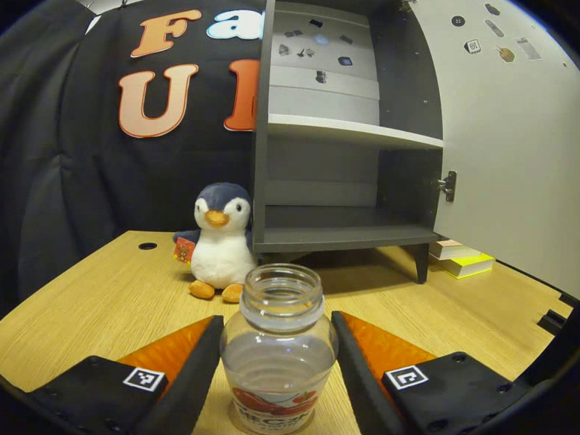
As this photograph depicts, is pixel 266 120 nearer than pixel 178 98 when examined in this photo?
Yes

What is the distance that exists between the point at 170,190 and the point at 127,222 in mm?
239

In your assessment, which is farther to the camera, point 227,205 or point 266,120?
point 227,205

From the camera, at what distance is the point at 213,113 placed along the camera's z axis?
0.700 metres

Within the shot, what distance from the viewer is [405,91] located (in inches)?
19.20

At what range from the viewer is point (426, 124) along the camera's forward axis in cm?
44.0

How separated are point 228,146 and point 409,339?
761mm

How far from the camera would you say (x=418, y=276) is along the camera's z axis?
471 mm

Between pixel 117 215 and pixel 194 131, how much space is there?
484 mm

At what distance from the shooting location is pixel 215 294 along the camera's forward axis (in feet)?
1.400

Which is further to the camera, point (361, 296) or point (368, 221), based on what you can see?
point (368, 221)

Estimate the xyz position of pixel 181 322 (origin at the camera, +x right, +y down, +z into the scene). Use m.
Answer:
(-0.174, 0.195, 0.324)

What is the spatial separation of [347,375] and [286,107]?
658mm

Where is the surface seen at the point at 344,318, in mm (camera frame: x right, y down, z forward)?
(35, 72, 137)

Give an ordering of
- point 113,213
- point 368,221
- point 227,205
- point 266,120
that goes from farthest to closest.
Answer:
point 113,213, point 368,221, point 227,205, point 266,120

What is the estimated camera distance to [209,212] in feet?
1.231

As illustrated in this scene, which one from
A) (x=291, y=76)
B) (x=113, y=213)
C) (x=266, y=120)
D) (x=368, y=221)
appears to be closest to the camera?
(x=266, y=120)

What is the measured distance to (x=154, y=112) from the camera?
0.664 meters

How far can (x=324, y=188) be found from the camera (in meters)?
0.641

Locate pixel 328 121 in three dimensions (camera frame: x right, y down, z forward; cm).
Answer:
(5.8, -16.2, 32.7)

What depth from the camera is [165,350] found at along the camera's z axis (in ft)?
0.298

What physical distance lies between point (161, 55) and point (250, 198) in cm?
80.0

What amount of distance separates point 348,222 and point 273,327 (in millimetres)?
413
